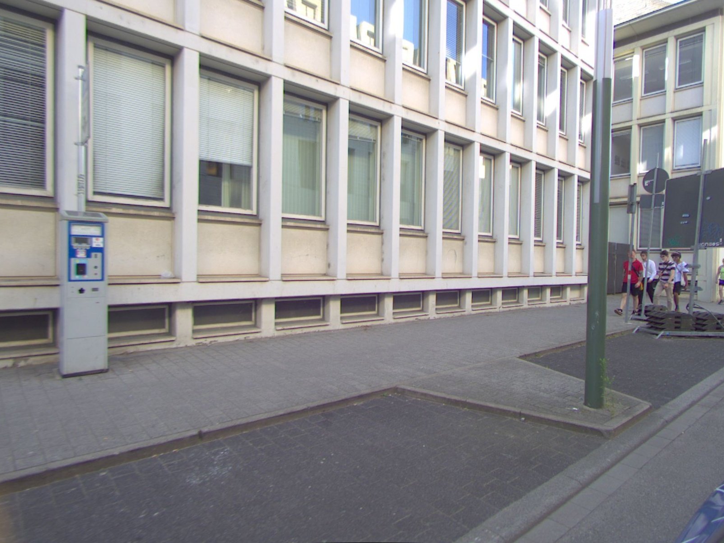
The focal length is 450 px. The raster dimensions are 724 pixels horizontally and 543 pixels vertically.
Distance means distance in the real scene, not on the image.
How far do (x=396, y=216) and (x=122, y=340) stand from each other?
501 cm

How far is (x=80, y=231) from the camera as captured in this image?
4.70 meters

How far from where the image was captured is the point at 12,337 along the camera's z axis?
513cm

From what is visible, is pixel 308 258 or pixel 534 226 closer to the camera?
pixel 308 258

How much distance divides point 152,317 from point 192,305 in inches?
20.1

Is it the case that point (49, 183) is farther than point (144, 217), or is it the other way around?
point (144, 217)

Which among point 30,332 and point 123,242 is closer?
point 30,332

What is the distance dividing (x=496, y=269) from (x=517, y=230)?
151cm

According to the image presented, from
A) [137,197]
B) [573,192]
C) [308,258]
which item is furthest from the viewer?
[573,192]

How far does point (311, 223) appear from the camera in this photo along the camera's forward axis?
7.58m

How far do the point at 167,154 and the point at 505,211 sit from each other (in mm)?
7947

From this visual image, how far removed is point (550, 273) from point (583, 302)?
2.67 metres

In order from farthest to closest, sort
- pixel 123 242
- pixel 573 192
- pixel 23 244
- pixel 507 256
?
1. pixel 573 192
2. pixel 507 256
3. pixel 123 242
4. pixel 23 244

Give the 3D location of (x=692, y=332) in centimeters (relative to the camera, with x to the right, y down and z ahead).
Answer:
(694, 124, 931)

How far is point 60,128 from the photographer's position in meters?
5.25

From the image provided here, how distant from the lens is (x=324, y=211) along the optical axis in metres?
7.84

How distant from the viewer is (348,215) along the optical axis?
28.6ft

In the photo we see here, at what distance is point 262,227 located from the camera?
7.00 m

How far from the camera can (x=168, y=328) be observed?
6210 mm

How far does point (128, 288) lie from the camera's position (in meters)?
5.61

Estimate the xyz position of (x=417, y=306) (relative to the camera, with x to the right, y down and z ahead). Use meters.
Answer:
(1.19, 0.71, 9.48)

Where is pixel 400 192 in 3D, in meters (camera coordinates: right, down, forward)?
(0.82, -1.64, 9.62)

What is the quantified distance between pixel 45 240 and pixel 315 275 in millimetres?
3620
